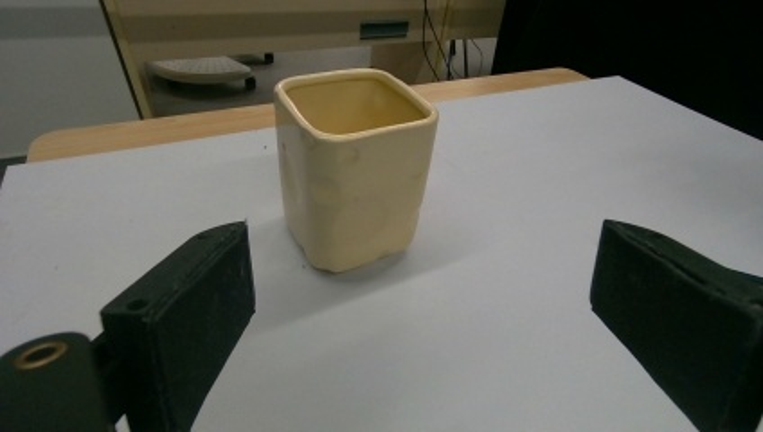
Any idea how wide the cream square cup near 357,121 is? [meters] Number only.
0.094
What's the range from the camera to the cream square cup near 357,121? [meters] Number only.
0.283
